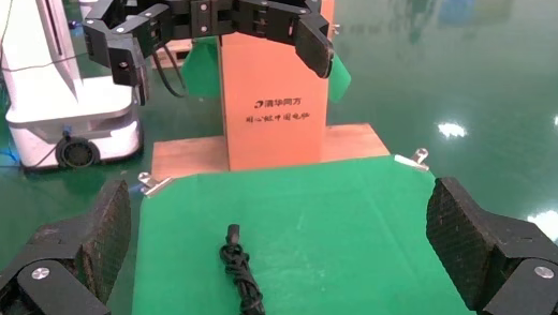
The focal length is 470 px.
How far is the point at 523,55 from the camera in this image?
307.7 centimetres

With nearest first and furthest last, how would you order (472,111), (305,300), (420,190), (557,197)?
(305,300) → (420,190) → (557,197) → (472,111)

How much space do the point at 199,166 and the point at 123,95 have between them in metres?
0.544

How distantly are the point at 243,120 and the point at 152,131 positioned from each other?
2.801ft

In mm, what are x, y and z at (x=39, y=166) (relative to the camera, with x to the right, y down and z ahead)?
(-1207, 45, 2279)

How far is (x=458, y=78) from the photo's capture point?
279.9cm

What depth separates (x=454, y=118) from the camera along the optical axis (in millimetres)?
2418

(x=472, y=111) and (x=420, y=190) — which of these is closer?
(x=420, y=190)

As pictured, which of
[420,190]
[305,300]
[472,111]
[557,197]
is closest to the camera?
[305,300]

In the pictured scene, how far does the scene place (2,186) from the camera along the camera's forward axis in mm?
2207

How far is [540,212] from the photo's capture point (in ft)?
5.886

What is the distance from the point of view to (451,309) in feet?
2.280

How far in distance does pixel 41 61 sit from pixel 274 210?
164.1 cm

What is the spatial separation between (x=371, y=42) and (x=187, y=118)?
1444 mm

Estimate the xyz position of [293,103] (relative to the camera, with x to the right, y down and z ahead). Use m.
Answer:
(0.054, -0.215, 1.876)

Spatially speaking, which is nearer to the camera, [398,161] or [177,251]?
[177,251]

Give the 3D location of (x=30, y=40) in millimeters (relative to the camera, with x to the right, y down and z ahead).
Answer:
(-1078, -510, 1973)

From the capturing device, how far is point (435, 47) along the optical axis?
3.197m

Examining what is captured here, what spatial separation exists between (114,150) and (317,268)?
1.816 m

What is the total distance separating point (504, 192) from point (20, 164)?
7.398 feet

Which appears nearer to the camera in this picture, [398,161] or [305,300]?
[305,300]

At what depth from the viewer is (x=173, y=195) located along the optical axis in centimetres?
93.3

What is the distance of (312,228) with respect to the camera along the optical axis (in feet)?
2.780
